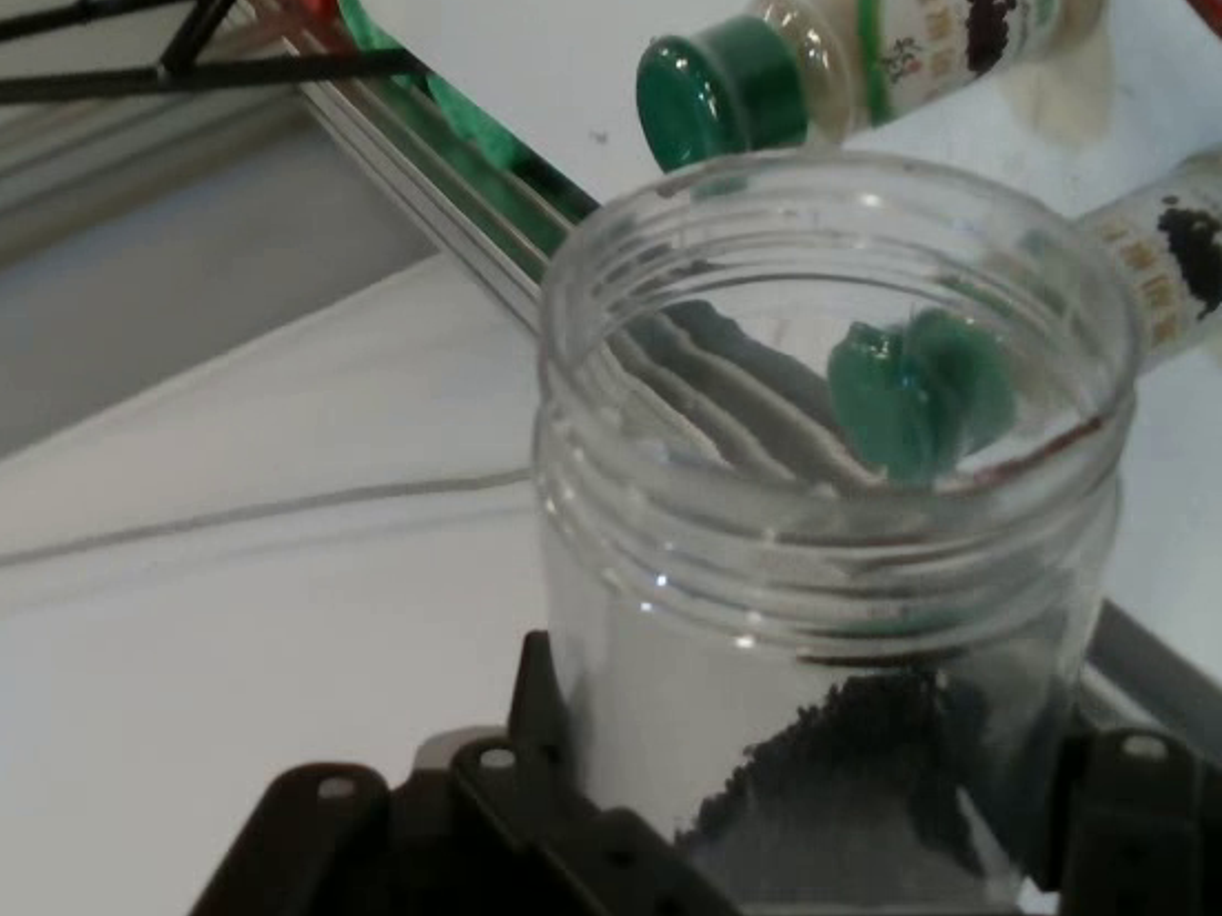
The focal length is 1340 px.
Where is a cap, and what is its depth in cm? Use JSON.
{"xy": [717, 89], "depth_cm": 28.2}
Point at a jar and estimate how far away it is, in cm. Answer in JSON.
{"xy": [830, 60], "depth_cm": 28.9}
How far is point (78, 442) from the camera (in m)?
0.903
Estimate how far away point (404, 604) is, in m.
0.752
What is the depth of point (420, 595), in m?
0.754
